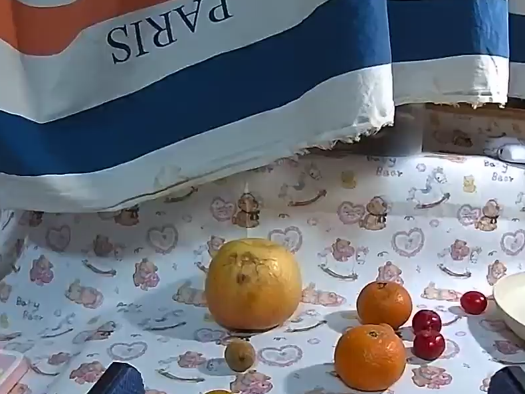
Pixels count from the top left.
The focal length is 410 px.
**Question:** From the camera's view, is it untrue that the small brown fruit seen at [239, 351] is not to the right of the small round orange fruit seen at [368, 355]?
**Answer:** No.

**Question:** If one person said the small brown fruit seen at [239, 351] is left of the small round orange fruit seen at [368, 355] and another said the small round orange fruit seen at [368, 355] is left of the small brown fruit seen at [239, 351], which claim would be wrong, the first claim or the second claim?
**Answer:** The second claim.

